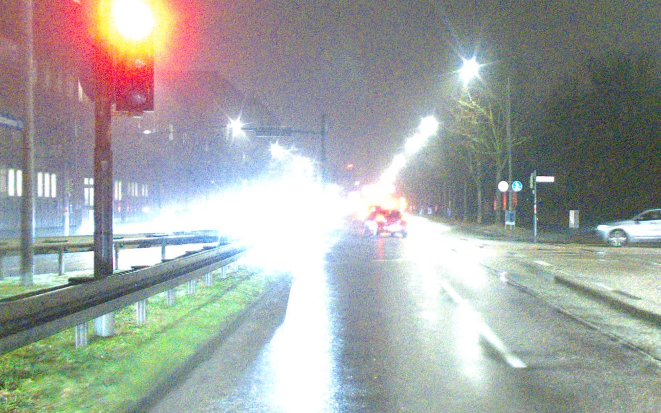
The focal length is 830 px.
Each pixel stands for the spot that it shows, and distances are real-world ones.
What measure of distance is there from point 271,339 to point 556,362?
133 inches

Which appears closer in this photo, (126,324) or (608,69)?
(126,324)

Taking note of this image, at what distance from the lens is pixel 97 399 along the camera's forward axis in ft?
19.5

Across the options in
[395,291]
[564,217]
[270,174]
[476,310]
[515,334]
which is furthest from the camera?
[564,217]

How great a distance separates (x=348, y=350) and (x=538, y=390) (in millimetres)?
2545

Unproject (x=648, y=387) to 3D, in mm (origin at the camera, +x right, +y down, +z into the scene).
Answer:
(2838, 1541, 7167)

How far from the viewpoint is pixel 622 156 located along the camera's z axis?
207 feet

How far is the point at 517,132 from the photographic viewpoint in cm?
5543

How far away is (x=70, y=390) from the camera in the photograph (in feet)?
19.6

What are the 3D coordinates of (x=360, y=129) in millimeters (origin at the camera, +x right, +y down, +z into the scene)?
(1525, -3699, 41945)

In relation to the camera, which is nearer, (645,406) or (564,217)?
(645,406)

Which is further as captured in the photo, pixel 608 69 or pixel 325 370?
pixel 608 69

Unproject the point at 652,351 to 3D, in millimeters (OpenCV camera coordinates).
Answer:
(3619, 1557, 9051)

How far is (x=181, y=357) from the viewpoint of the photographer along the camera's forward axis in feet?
25.5

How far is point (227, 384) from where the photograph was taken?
744 cm

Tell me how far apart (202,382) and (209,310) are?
330cm

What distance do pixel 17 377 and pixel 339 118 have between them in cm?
3604

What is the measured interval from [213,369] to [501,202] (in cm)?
4593

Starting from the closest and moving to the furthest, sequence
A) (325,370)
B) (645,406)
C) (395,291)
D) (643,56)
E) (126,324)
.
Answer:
1. (645,406)
2. (325,370)
3. (126,324)
4. (395,291)
5. (643,56)

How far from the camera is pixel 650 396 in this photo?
6845mm

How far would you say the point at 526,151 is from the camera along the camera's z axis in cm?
5187

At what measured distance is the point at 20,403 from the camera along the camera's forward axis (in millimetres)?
5690

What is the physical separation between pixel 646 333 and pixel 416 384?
4317mm
